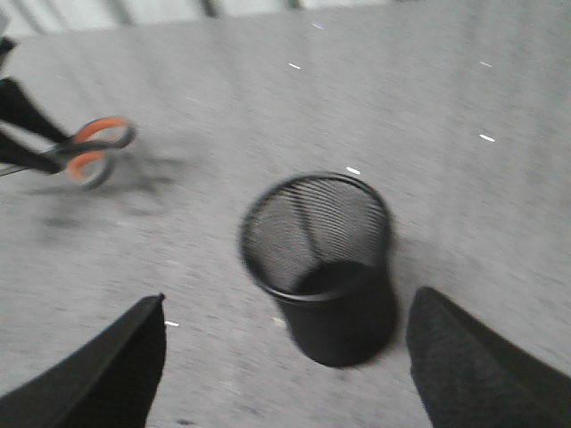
Moving forward 16 centimeters along where it's aimed, does the hand stay short of the scissors @ (85, 152)?
a. Yes b. No
a.
Which way must you shift to be aligned with the bucket @ (321, 264): left or right?
a. left b. right
b.
Along the gripper's pointing direction, how far is the fingertip plane from the bucket @ (321, 264)?
a. 19.2 centimeters b. 12.5 centimeters
a.
Is the scissors @ (85, 152) further left than the gripper is?
a. Yes b. No
a.
